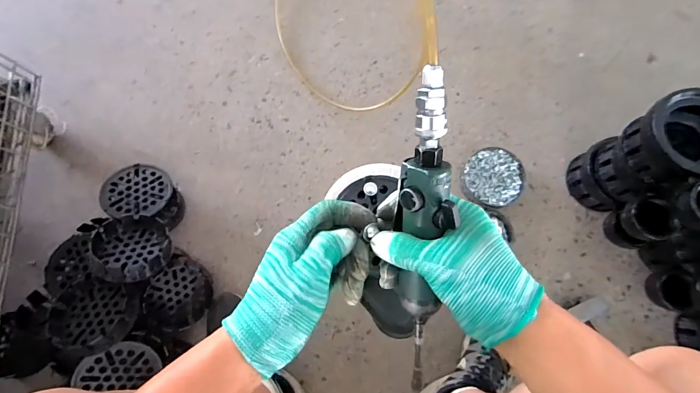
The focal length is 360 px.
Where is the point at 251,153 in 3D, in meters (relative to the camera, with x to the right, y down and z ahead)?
(-0.230, -0.101, 0.842)

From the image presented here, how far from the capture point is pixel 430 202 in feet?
0.910

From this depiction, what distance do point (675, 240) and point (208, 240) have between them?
918mm

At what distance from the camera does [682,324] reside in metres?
0.718

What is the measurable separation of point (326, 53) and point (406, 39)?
0.654 ft

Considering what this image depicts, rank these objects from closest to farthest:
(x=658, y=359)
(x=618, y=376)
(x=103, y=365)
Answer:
(x=618, y=376) → (x=658, y=359) → (x=103, y=365)

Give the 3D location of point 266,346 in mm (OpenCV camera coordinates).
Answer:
(-60, 108, 261)

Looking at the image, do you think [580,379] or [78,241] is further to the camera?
[78,241]

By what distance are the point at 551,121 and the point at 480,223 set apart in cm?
74.9

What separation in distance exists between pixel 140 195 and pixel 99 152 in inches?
8.61

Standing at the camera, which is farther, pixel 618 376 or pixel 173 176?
pixel 173 176

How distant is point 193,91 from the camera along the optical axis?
2.863 ft

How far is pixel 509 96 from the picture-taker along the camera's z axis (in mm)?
862

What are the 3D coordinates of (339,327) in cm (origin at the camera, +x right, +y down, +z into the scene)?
(-2.3, 27.2, 75.0)

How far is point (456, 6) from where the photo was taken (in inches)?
36.86

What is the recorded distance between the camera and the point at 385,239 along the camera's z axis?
303 mm

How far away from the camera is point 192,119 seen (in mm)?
849

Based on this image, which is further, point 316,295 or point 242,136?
point 242,136

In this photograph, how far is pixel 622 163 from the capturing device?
64.5 centimetres

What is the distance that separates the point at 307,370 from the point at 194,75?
74.4cm

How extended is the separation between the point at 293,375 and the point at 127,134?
697mm

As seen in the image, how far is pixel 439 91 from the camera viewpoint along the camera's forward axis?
0.253m

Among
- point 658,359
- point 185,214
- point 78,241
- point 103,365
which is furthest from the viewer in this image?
point 185,214
